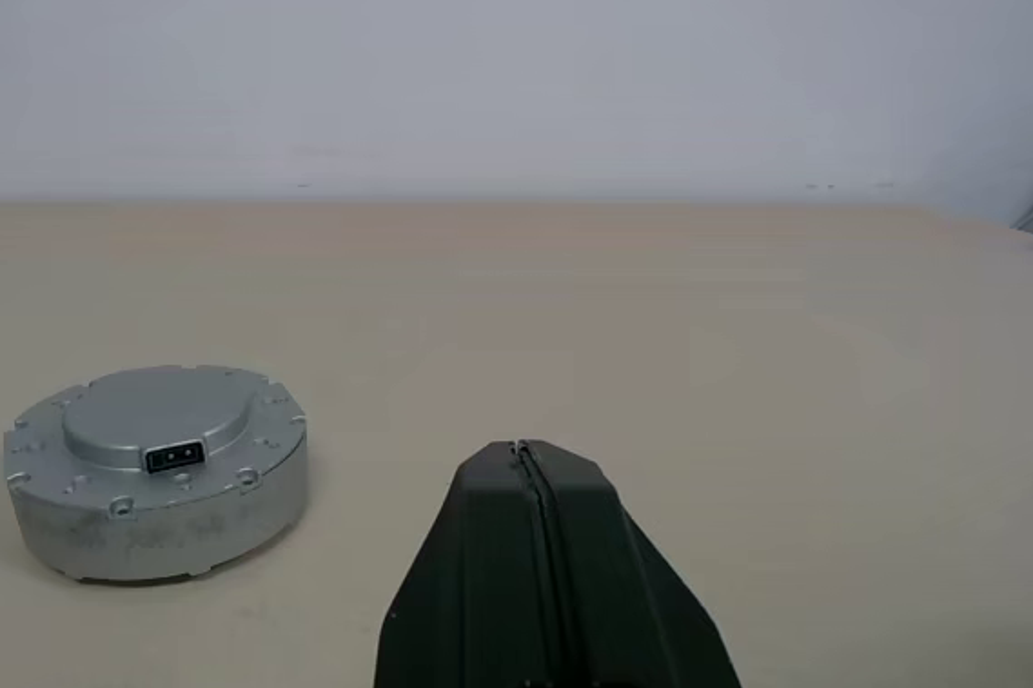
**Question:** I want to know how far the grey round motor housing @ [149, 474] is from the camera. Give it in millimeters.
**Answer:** 203 mm.

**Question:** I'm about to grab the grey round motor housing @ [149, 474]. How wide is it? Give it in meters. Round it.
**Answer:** 0.09 m.

